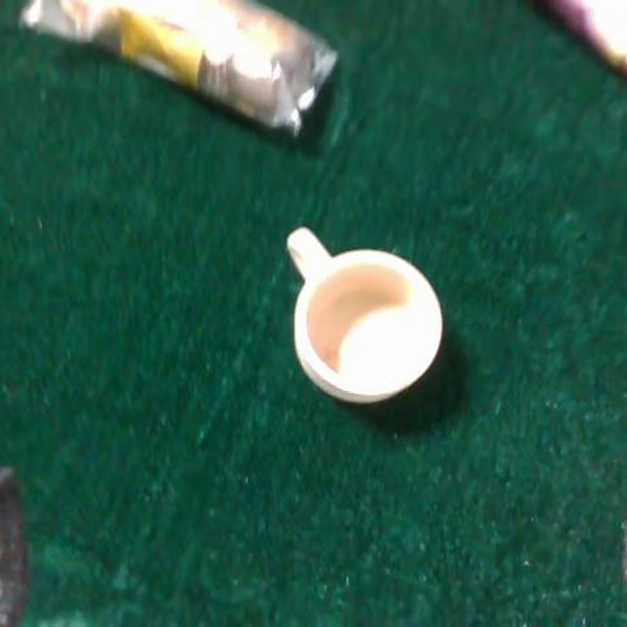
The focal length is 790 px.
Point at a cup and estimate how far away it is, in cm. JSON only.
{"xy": [367, 319], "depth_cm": 33.3}
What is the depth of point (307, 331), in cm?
30.2
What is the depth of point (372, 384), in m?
0.292
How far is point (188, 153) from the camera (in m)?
0.355
